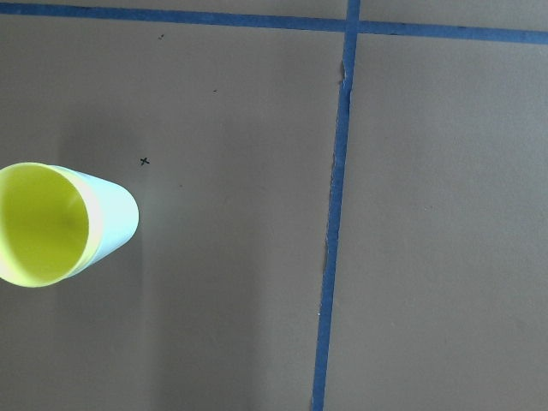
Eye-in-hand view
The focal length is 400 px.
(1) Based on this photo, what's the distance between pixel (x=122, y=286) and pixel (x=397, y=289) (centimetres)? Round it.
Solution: 23 cm
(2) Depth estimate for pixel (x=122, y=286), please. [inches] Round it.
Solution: 13 in
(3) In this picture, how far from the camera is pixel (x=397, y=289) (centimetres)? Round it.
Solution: 33 cm
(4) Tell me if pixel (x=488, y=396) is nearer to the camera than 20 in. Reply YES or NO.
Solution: YES
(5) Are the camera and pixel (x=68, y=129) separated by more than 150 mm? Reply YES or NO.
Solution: YES
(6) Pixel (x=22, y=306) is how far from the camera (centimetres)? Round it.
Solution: 35 cm
